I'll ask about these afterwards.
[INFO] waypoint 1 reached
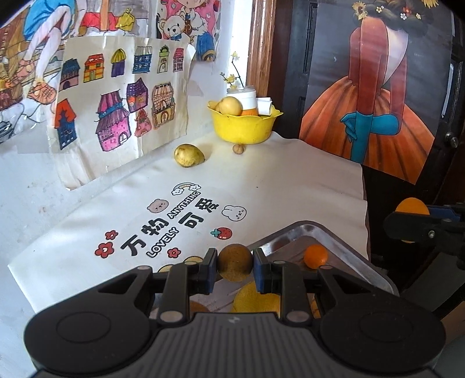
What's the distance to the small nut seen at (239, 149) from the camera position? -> 54 centimeters.
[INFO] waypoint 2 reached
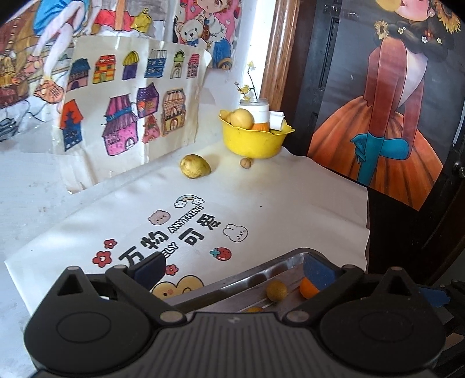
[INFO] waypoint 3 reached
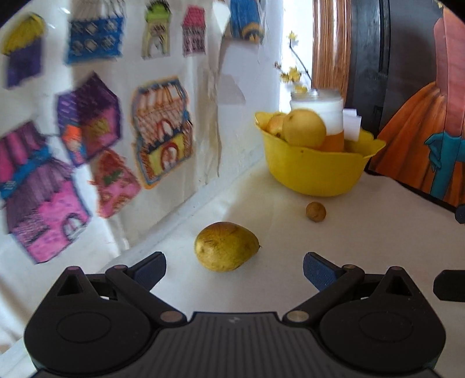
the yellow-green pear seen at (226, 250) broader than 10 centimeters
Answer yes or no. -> no
